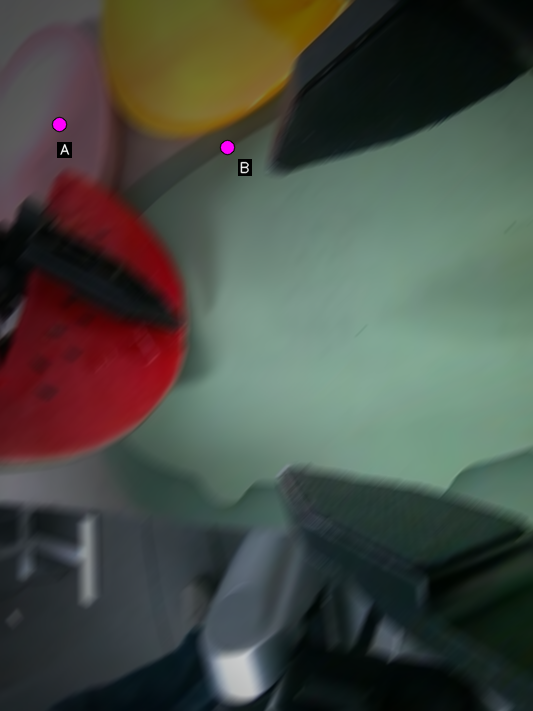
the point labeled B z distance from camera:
23.6 centimeters
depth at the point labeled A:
33.2 centimeters
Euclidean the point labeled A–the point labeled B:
17.9 centimeters
